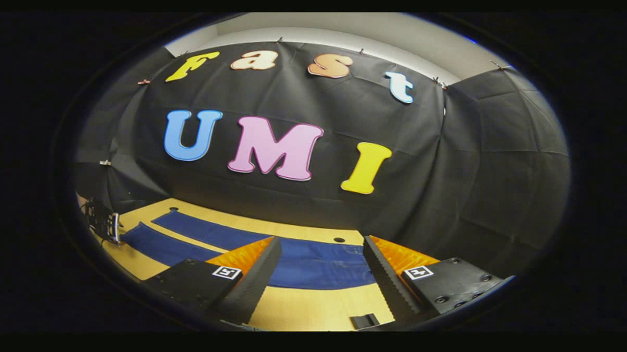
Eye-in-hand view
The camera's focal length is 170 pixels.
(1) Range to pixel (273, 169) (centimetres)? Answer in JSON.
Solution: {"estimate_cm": 67.0}
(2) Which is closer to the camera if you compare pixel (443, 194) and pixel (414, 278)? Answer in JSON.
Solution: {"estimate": "pixel (414, 278)"}
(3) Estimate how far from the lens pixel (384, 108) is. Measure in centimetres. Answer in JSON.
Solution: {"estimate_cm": 64.4}
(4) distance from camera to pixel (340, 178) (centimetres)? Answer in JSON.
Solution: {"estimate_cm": 70.4}
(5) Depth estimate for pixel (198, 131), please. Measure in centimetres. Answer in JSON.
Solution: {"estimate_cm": 58.3}
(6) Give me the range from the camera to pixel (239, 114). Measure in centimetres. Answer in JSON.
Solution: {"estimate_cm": 60.0}
